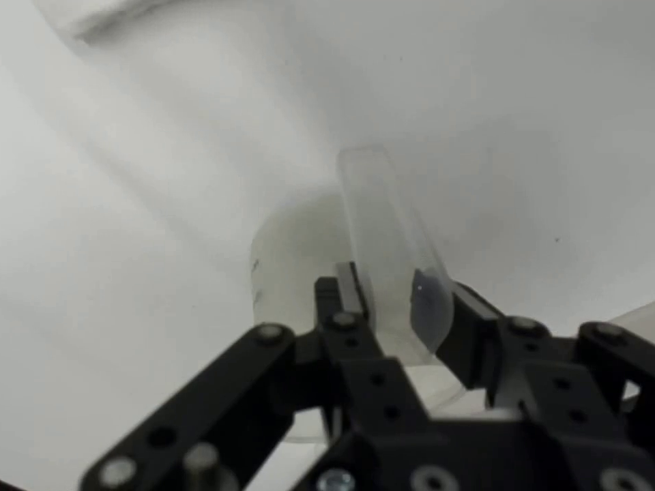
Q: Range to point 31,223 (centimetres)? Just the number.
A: 25.2
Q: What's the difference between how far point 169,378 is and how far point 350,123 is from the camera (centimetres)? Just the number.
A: 11.6
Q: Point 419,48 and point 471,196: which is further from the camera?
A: point 471,196
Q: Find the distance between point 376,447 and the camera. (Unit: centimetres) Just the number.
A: 8.0
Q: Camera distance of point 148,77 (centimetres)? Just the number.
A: 20.5
